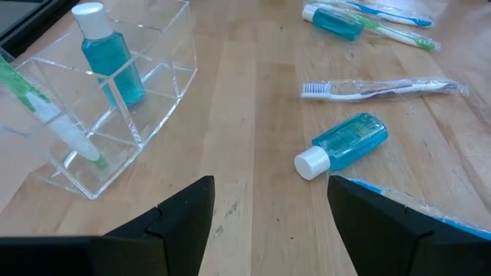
Question: Relative to the station at (x=100, y=115), does the green-and-white toothbrush at (x=49, y=115) belong to the background or the foreground of the shot?
Answer: the foreground

Question: To bring the green-and-white toothbrush at (x=49, y=115) toward the small blue bottle at (x=343, y=143), should the gripper drag it leftward in the image?
Answer: no

Question: In the picture, if the small blue bottle at (x=343, y=143) slid a little to the right, would the sideways gap between the small blue bottle at (x=343, y=143) and the green-and-white toothbrush at (x=49, y=115) widen?
Answer: yes

Question: If the station at (x=100, y=115) were slid straight up to the top edge of the photo, would it still be in the right half?
Answer: no

